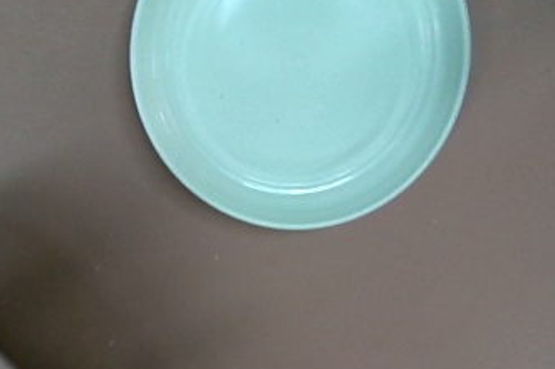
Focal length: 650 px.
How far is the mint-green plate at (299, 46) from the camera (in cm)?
38.6
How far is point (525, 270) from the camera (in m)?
0.47
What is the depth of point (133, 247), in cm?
42.3
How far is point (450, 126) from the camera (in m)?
0.40
